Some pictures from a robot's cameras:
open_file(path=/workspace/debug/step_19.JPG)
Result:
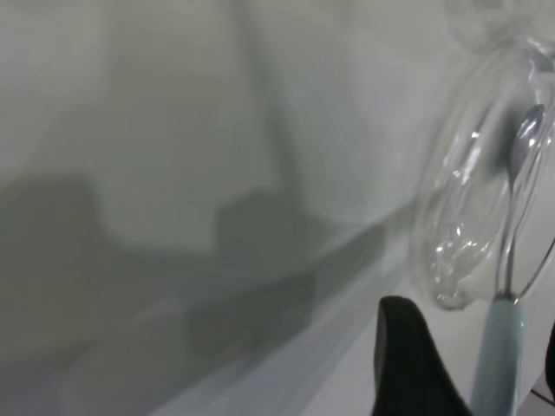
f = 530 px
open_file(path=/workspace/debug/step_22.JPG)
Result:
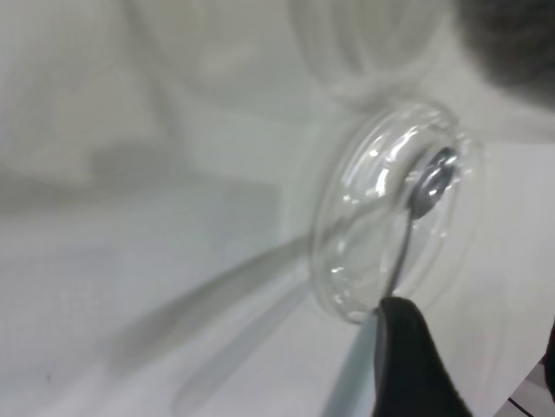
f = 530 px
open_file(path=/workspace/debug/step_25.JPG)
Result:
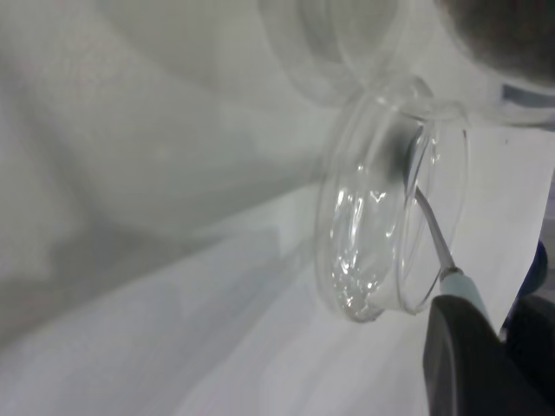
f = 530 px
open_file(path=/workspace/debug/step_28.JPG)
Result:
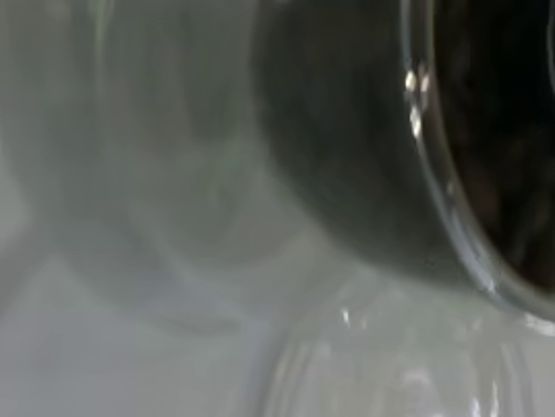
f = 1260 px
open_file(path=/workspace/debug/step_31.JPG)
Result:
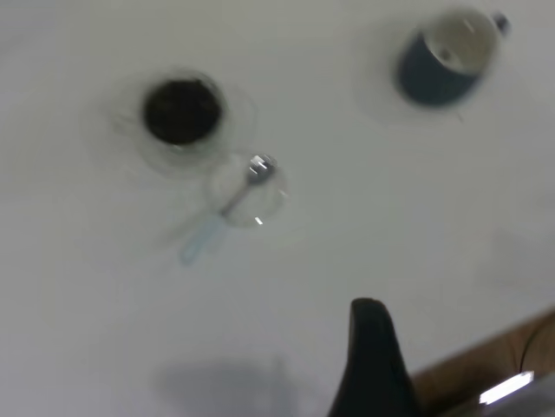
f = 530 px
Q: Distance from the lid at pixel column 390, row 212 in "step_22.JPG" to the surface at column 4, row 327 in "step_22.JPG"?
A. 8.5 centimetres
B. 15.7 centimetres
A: B
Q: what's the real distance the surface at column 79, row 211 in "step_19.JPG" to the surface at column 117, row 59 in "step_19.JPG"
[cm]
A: 2.3 centimetres
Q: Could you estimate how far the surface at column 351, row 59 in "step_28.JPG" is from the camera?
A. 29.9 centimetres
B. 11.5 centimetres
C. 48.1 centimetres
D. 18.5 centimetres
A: D
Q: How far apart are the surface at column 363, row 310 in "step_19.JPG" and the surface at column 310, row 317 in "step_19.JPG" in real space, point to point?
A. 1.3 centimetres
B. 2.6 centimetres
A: B
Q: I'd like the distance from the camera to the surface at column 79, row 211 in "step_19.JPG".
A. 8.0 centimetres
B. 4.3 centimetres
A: A
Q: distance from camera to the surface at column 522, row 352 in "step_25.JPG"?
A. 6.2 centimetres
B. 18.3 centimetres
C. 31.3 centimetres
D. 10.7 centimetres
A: D
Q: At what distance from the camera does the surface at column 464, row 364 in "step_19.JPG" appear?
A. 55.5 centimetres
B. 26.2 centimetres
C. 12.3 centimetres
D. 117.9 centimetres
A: B
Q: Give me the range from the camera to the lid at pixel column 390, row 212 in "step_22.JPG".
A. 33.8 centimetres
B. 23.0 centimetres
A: B
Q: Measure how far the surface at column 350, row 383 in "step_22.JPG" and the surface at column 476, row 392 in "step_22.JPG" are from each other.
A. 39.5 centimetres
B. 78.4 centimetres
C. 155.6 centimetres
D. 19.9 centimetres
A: D
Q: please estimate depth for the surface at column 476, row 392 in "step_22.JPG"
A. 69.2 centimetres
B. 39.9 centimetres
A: B
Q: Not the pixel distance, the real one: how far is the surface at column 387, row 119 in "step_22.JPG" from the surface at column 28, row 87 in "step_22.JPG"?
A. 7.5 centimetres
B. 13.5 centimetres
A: B
